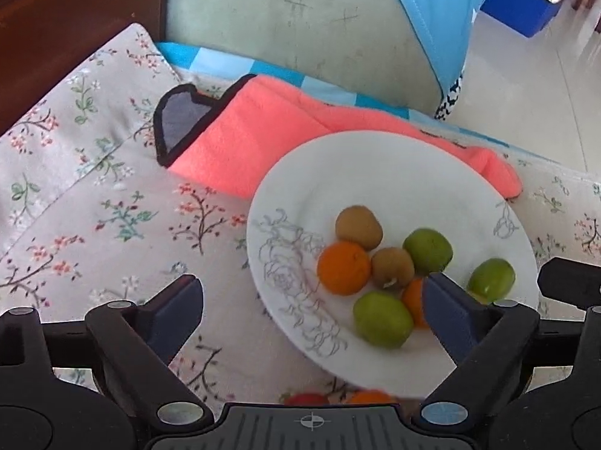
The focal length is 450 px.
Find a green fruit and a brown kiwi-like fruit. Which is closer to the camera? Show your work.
Green fruit: at (381, 319), depth: about 23.4 cm
Brown kiwi-like fruit: at (358, 226), depth: about 27.3 cm
Comparison: 23.4 < 27.3
Closer: green fruit
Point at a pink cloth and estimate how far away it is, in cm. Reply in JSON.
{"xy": [271, 117], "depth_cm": 33.7}
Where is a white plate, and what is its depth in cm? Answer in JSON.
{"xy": [405, 179], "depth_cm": 33.7}
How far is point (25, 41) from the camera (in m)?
0.26
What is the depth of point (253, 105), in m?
0.33
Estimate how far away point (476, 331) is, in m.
0.10
